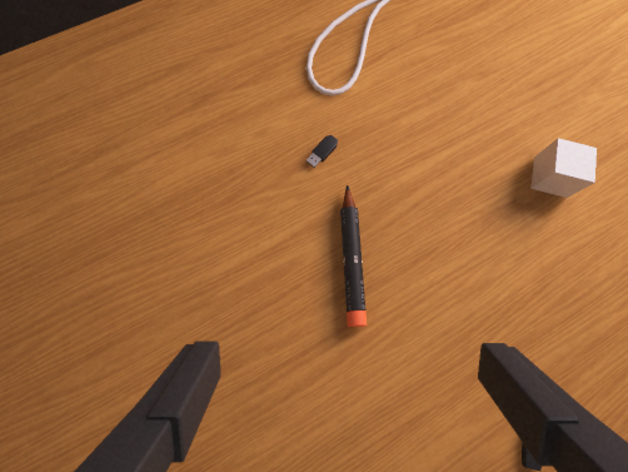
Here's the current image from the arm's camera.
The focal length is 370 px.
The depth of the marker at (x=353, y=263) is 14.0 inches.
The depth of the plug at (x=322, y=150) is 15.7 inches.
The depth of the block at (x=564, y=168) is 14.5 inches.
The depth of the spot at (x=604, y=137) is 16.8 inches.
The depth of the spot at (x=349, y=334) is 13.9 inches.
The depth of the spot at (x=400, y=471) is 12.7 inches.
